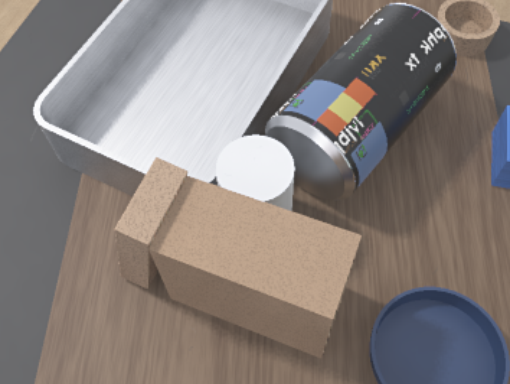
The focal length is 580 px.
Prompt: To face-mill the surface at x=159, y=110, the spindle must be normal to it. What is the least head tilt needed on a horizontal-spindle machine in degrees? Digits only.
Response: 90

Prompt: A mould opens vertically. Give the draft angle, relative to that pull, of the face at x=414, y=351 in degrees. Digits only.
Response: 90

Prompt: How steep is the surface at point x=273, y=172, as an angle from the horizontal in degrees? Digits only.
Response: 0

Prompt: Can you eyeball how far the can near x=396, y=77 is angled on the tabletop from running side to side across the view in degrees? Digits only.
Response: 51

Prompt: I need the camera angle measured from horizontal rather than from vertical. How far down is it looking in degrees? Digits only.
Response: 61

